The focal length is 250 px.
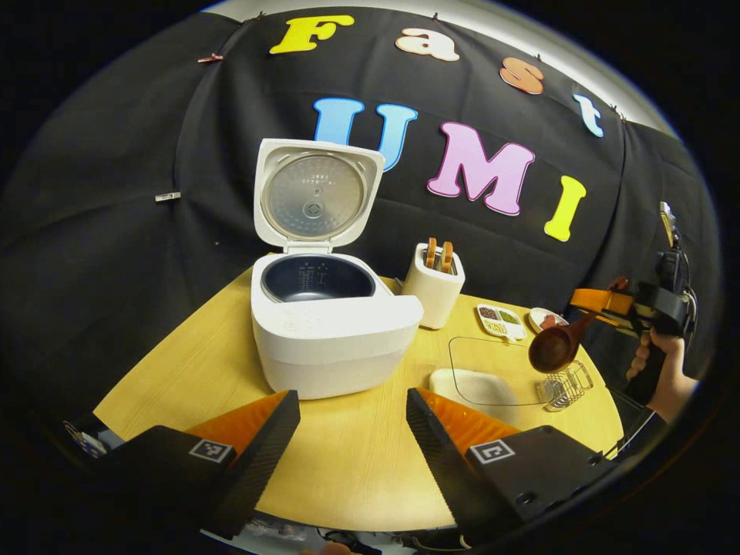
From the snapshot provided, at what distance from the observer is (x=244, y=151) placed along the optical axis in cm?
64.6

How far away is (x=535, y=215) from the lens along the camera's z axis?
741 mm

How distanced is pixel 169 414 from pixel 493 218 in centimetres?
103.7

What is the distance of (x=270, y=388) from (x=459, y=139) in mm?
905

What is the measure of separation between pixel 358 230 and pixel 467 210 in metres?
0.441

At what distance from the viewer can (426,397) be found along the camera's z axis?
129 mm

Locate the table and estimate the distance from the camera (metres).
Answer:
(348, 470), 0.243 metres

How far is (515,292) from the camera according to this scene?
2.913 feet

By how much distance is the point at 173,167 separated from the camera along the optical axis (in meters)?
0.580

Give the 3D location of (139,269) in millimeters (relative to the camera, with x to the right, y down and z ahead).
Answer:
(-785, -40, 567)

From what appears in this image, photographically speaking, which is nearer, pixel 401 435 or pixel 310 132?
pixel 401 435

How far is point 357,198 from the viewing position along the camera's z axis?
1.601 ft

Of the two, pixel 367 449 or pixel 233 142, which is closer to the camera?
pixel 367 449

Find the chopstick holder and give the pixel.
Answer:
(568,385)

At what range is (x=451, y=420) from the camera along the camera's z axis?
101mm

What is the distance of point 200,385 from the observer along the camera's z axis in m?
0.309

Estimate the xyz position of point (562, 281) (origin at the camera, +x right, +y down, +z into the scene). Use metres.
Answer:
(0.866, 0.014, 0.858)

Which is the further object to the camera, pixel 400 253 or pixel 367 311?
pixel 400 253

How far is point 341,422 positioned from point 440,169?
80.7cm
